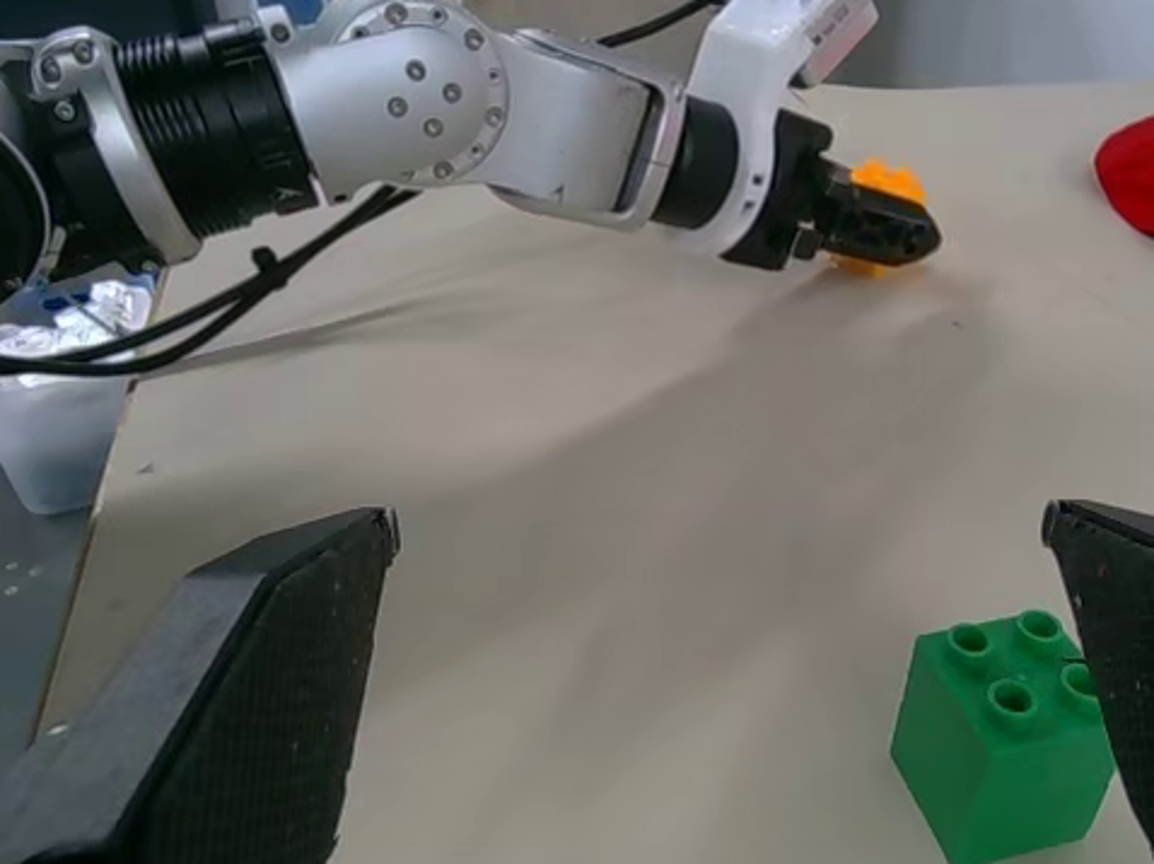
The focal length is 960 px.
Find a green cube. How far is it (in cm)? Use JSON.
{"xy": [1010, 739], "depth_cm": 17.4}
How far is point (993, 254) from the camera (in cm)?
46.5
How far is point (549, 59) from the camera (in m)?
0.292
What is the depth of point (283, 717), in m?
0.073
